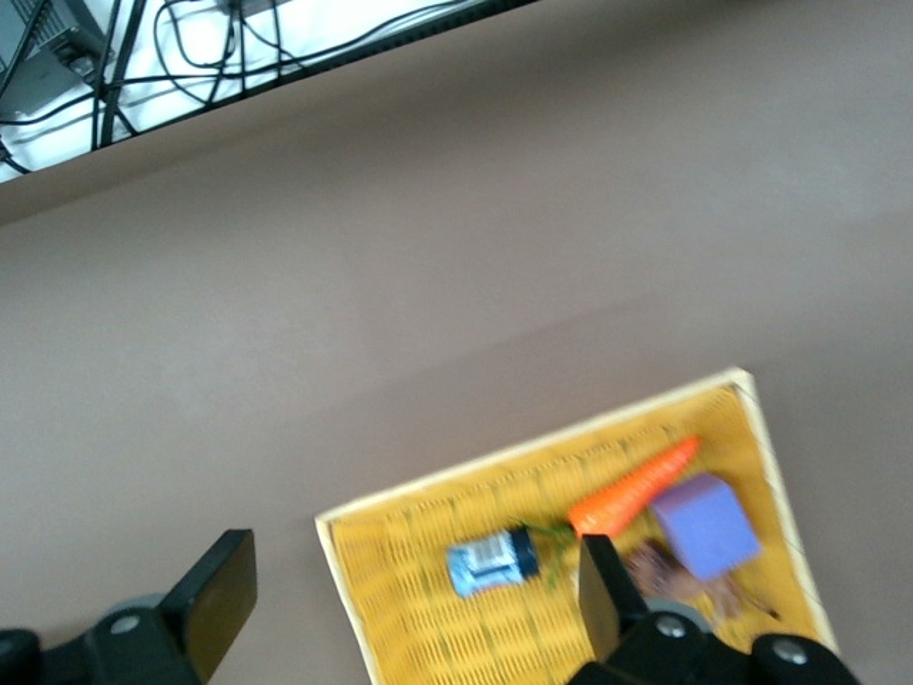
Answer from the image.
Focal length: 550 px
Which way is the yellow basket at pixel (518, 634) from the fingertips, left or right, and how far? In the left-right direction, the yellow basket is displaced from the claw by 68 mm right.
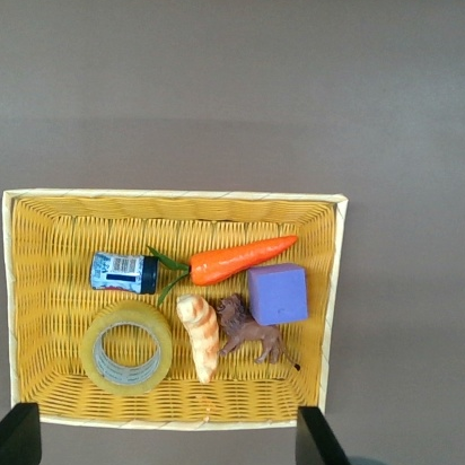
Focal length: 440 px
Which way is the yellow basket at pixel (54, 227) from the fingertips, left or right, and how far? In the left-right direction, the yellow basket is displaced from the claw by 167 mm left.
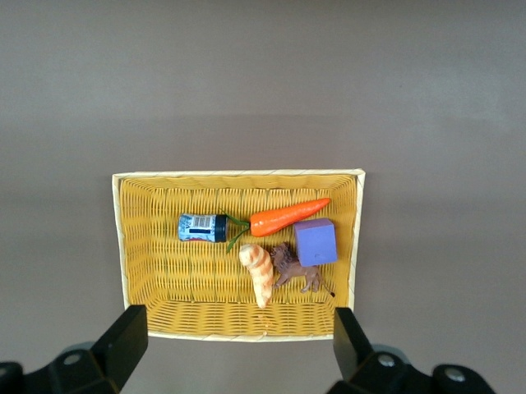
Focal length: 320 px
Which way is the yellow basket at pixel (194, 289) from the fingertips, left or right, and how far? In the left-right direction, the yellow basket is displaced from the claw by 112 mm left.
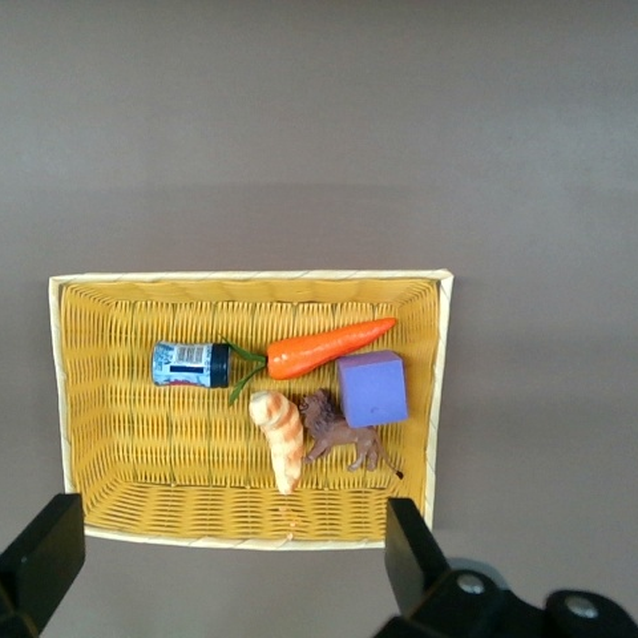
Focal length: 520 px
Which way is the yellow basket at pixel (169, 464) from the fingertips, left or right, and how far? In the left-right direction, the yellow basket is displaced from the claw by 103 mm left.
